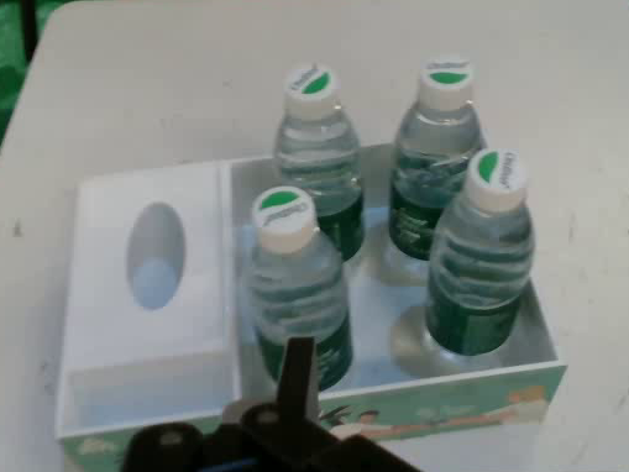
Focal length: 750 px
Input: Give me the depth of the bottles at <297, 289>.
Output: 40.0 cm
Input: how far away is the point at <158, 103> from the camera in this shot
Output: 70.2 cm
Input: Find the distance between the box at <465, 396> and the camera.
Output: 45.8 cm
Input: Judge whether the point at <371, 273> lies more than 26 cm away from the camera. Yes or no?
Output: yes
